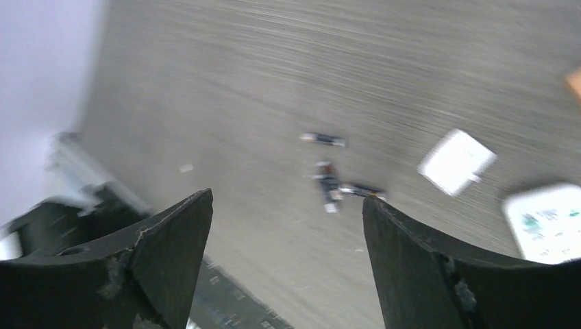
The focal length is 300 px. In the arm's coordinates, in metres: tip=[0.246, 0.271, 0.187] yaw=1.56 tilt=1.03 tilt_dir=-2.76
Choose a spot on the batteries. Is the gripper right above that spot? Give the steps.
Batteries: pixel (330, 185)
Spot straight below the gripper: (379, 188)
Gap right in the picture ≈ -0.050 m
Gap up in the picture ≈ 0.002 m
Picture right, in the arm's axes = (cos(yaw), sin(yaw)) = (cos(1.56), sin(1.56)) = (0.011, 1.000)
Picture up, in the arm's axes = (-sin(yaw), cos(yaw)) = (-1.000, 0.011)
Move = gap right * picture right + gap up * picture up = -0.050 * (0.011, 1.000) + 0.002 * (-1.000, 0.011) = (-0.003, -0.050) m
Target = tip + move = (0.246, 0.271) + (-0.003, -0.050) = (0.243, 0.221) m
Distance to move = sqrt((-0.003)^2 + (-0.050)^2) = 0.050 m
Lined up (within 0.02 m)? 0.050 >= 0.02, so no
